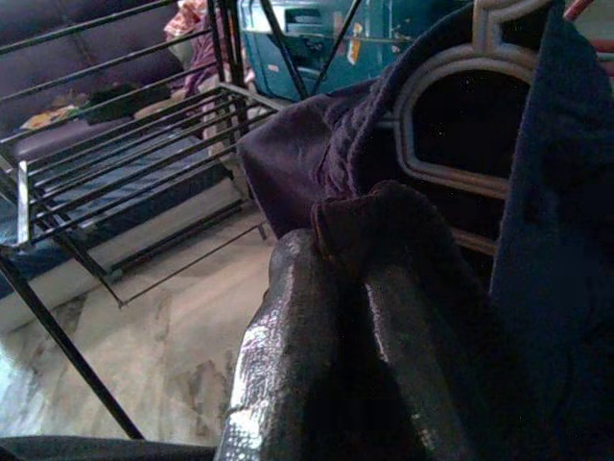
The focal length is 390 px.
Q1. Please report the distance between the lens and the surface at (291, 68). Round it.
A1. 70 centimetres

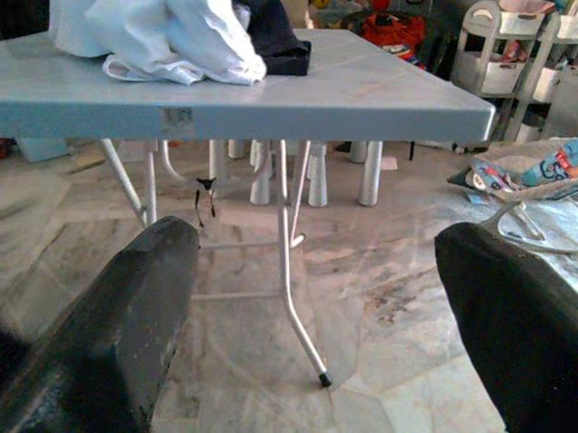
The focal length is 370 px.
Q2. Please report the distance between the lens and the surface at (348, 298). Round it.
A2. 110 centimetres

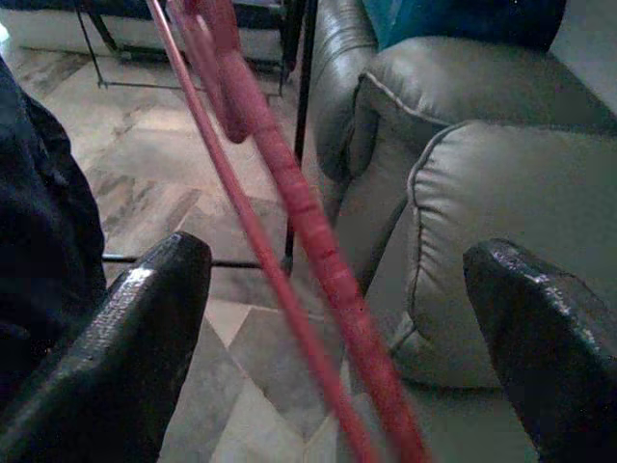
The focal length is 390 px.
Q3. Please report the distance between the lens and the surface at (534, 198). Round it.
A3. 32 centimetres

